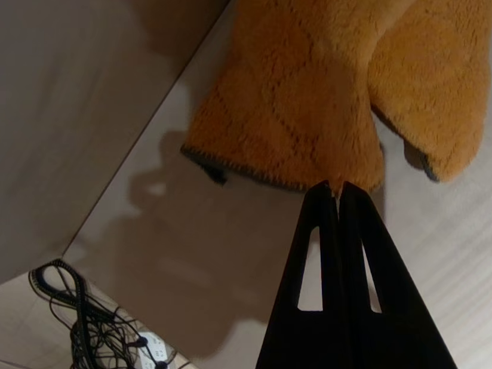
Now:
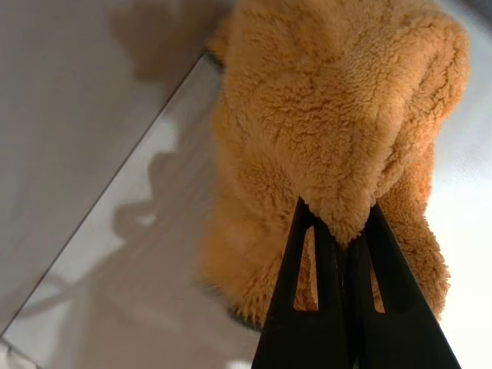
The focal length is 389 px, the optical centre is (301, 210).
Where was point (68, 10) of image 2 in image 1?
out of view
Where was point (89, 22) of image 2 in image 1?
out of view
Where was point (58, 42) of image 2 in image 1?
out of view
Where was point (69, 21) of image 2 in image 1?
out of view
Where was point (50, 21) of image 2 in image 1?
out of view
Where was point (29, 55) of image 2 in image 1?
out of view
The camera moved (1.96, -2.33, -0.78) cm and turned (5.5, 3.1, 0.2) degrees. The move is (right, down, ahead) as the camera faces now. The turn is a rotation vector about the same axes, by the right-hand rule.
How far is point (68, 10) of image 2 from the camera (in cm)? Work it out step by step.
In image 1: out of view, so can't triangulate
Estimated depth: about 13.0 cm
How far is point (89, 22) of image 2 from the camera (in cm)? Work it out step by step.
In image 1: out of view, so can't triangulate
Estimated depth: about 14.3 cm
